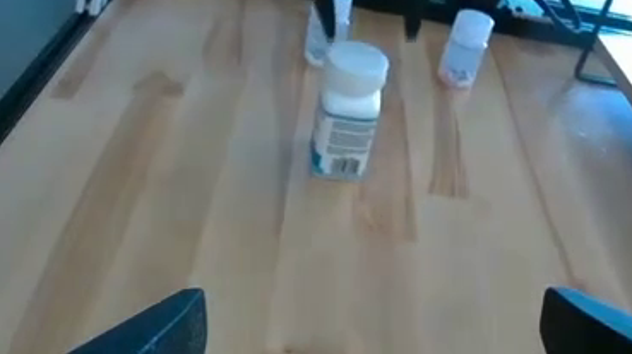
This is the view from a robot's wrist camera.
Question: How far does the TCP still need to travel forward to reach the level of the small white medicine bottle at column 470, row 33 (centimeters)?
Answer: 40.5 cm

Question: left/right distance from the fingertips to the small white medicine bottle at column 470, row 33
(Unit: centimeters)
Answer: 9.9 cm right

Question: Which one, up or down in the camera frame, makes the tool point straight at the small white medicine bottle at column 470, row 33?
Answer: up

